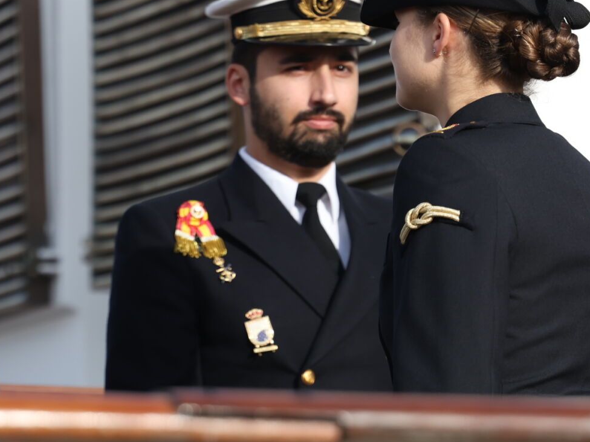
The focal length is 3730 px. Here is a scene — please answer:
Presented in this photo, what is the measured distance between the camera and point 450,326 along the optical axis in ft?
16.3

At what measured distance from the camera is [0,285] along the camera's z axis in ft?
53.3

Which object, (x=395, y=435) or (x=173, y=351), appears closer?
(x=395, y=435)

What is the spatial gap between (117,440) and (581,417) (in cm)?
42

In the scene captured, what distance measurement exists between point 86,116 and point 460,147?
1020 centimetres

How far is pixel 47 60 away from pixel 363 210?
8.01 metres

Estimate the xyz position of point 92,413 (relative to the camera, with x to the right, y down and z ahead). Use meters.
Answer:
(-0.16, 0.15, 2.86)

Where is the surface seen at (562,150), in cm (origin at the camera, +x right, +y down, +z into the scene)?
(39, -10, 549)

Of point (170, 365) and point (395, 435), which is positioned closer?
point (395, 435)

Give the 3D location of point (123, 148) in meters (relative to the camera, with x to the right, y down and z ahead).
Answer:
(-0.68, -0.29, 14.89)

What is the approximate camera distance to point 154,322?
23.6 ft

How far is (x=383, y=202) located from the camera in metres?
7.85

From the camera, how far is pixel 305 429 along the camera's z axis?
292 centimetres

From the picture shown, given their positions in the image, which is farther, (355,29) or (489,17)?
(355,29)

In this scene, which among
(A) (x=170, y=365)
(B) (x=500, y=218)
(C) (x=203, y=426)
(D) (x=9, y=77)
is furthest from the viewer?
(D) (x=9, y=77)

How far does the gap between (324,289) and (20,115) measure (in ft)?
27.9

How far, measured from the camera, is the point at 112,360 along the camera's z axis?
720cm

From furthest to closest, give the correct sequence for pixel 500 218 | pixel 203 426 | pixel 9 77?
1. pixel 9 77
2. pixel 500 218
3. pixel 203 426

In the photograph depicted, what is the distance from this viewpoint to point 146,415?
2869 mm

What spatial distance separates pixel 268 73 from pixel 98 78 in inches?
291

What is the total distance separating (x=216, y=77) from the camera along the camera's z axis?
45.0ft

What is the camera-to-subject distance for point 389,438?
2.92 meters

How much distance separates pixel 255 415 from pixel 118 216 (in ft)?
39.6
